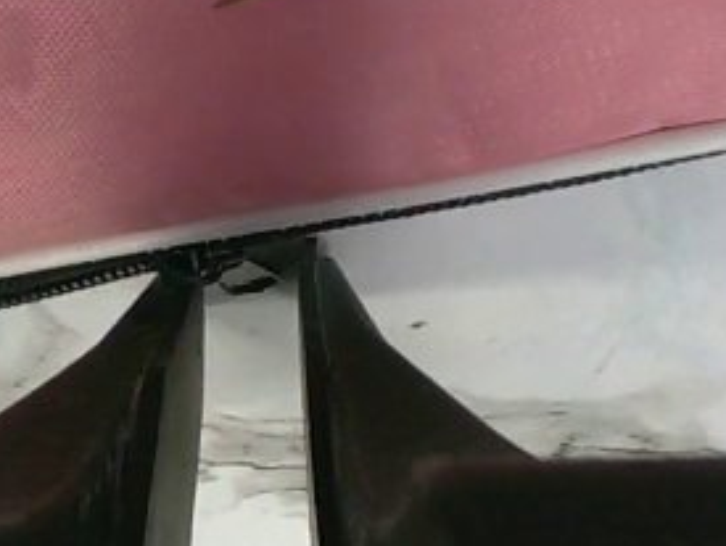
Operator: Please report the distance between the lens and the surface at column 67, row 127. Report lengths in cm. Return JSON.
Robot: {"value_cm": 12.0}
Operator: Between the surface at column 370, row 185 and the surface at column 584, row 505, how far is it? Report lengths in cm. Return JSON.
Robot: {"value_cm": 9.6}
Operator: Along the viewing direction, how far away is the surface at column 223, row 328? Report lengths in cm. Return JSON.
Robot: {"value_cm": 15.9}
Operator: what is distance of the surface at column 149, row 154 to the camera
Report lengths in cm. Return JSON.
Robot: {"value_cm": 12.5}
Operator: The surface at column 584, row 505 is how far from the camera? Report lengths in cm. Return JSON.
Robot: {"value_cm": 3.5}
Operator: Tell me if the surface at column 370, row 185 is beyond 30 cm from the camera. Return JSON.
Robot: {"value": false}
